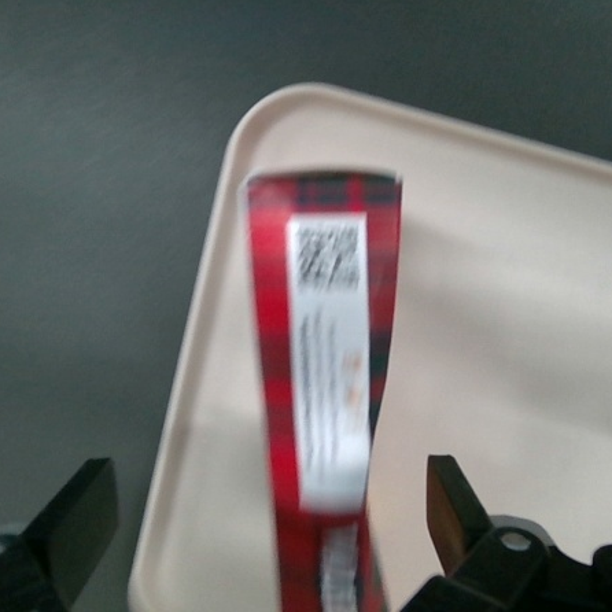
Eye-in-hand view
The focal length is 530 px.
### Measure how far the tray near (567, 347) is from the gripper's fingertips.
approx. 15.9 centimeters

